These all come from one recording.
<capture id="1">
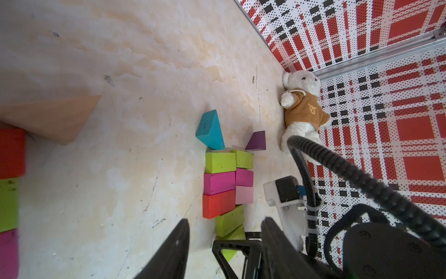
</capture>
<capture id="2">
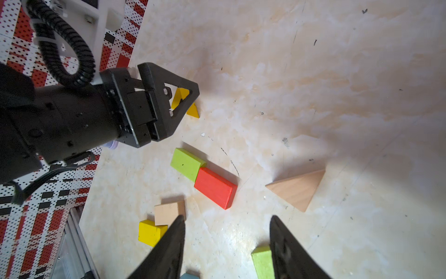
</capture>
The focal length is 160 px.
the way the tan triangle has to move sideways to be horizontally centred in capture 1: right.
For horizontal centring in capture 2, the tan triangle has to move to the left.
